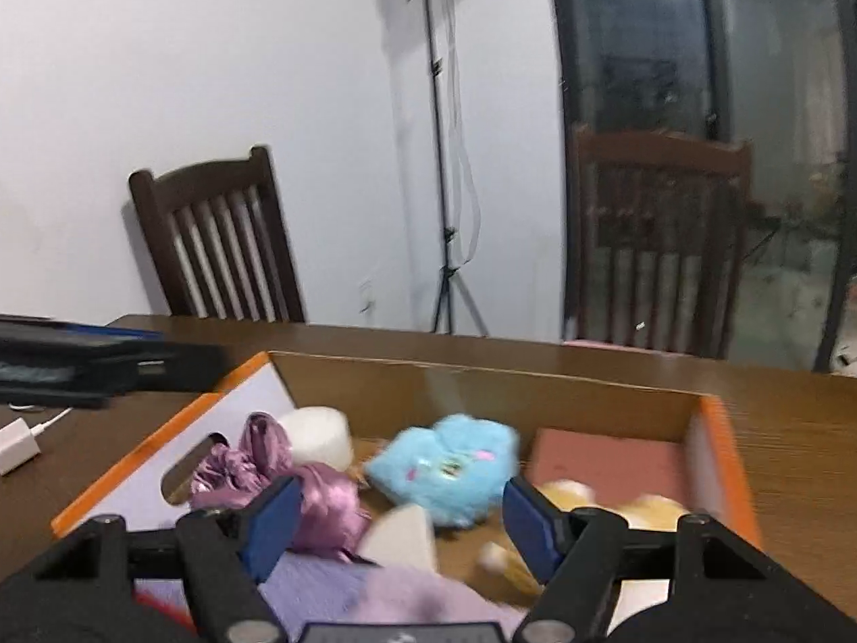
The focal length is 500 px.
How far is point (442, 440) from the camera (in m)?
0.317
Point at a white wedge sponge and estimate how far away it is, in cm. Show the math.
Position in the image: (402, 533)
Edge pixels: (367, 531), (434, 540)
Apparent size = sqrt((434 - 367)**2 + (540 - 531)**2) = 68 px
Physical size ~ 3.7 cm
Distance = focal length * physical size / apparent size = 500 * 3.7 / 68 = 27.2 cm
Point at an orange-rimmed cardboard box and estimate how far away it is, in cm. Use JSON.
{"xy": [716, 421], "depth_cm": 25.0}
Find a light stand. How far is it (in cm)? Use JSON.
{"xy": [438, 119], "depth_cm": 145.4}
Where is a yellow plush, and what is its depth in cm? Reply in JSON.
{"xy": [637, 505], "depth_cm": 22.0}
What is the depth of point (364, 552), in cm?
25.6
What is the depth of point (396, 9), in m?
1.452
